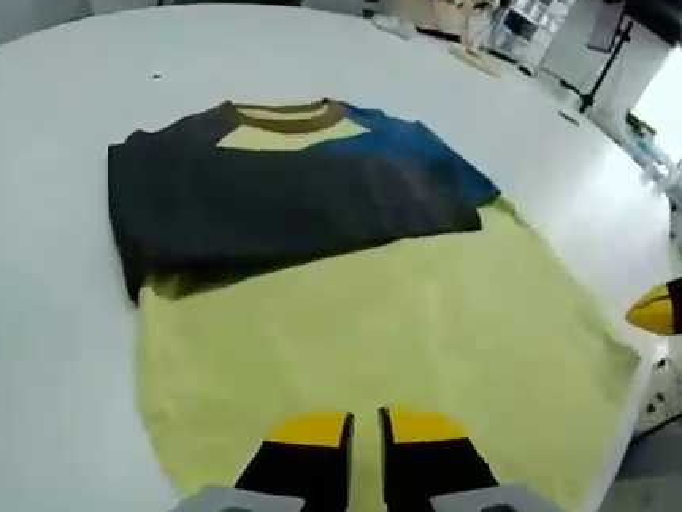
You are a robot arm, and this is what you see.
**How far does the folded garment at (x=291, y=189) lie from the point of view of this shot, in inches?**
The depth is 9.4 in.

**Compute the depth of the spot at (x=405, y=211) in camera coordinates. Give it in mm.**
It's about 261 mm away.

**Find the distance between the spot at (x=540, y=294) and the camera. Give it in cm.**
Its depth is about 25.0 cm.

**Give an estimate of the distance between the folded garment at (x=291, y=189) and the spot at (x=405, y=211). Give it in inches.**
About 3.6 in.

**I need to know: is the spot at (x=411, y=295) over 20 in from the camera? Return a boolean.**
False

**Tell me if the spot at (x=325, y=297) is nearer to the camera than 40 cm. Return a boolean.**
True

